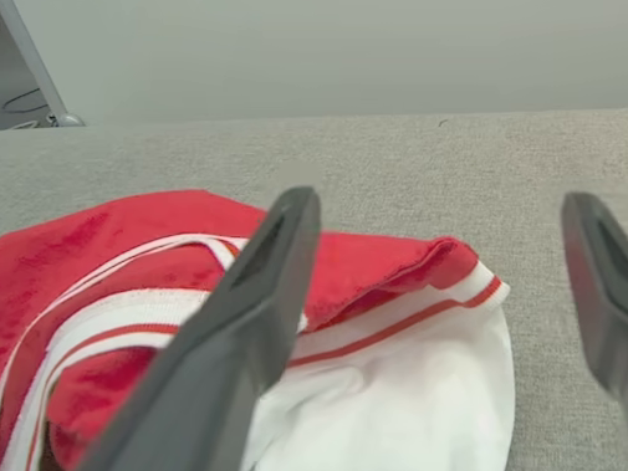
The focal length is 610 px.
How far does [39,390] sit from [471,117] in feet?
1.071

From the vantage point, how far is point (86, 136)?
545mm

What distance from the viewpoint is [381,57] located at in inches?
26.30

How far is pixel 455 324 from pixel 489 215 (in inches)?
4.57

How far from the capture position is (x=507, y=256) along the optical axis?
28.8 centimetres

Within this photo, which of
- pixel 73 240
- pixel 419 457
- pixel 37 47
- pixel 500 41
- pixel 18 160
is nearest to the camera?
pixel 419 457

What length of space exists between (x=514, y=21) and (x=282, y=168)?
32.8 centimetres

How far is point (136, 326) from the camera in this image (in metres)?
0.207

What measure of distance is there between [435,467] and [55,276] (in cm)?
16.6

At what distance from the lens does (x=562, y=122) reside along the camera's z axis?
1.297ft

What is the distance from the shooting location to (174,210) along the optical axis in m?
0.272

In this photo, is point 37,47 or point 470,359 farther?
point 37,47

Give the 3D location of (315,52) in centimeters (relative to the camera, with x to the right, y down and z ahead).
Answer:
(0.1, -21.2, 69.9)

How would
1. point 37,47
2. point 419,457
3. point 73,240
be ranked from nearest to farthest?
1. point 419,457
2. point 73,240
3. point 37,47

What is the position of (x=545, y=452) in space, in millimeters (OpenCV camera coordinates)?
(80, 75, 211)

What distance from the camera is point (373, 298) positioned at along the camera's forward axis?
20.7 cm

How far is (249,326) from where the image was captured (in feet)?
0.273

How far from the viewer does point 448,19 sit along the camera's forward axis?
605 millimetres

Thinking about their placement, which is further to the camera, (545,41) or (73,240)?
(545,41)

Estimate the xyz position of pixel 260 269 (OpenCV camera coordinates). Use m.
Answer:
(-0.007, 0.005, 0.092)

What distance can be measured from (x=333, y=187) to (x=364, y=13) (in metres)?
0.342

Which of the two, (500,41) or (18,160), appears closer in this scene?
(18,160)

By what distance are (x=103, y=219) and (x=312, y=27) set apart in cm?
46.8
